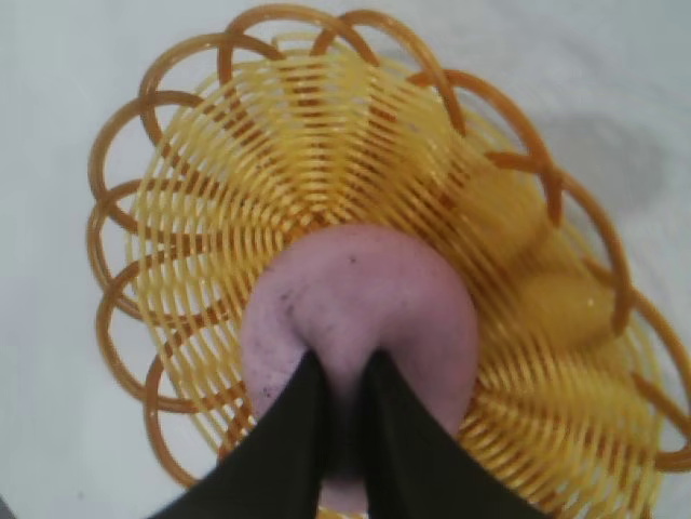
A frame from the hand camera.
Seen from the camera, the spot at pixel 590,172 lies at a depth of 15.0 cm.
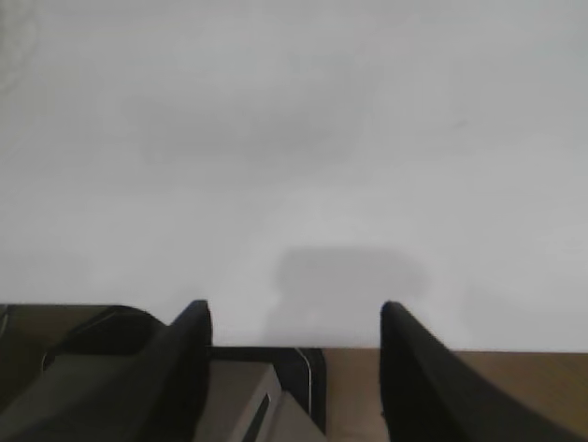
Seen from the camera, the spot at pixel 460,145 lies at a depth of 25.8 cm.
